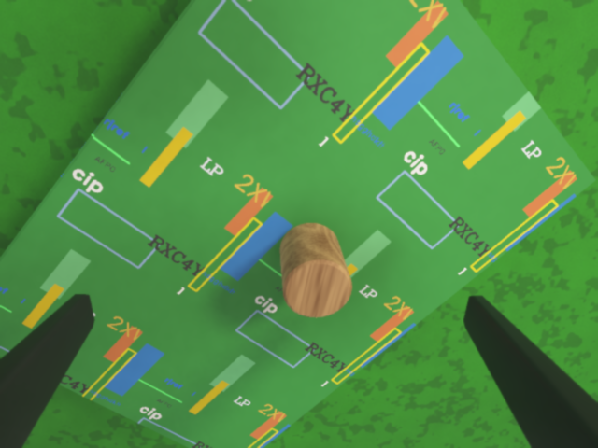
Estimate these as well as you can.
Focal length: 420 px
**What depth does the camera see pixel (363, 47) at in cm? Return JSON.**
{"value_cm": 13.2}

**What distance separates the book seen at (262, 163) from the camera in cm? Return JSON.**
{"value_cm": 14.6}

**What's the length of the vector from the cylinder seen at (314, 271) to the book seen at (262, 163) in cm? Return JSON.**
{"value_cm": 4.2}

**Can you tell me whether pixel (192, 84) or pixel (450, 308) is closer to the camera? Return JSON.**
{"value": "pixel (192, 84)"}

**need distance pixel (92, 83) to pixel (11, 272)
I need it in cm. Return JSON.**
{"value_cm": 7.8}

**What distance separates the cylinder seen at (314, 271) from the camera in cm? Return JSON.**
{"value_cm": 13.3}

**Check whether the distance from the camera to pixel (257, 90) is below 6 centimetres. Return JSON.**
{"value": false}

